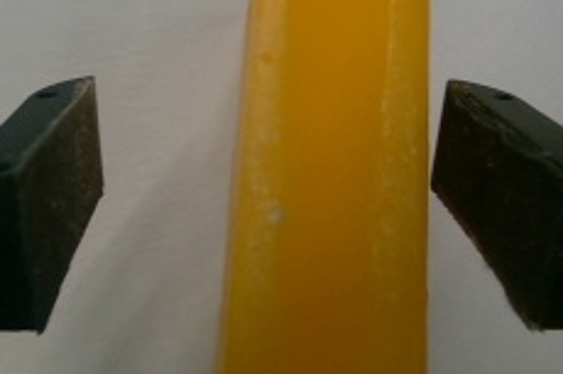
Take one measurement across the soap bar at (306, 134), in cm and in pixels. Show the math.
True size ≈ 2.9 cm
Opposite edges: (241, 134), (427, 136)
Apparent size = √((427 − 241)² + (136 − 134)²) = 186 px
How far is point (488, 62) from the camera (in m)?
0.153
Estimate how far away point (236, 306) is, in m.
0.076
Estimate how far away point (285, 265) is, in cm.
7.6
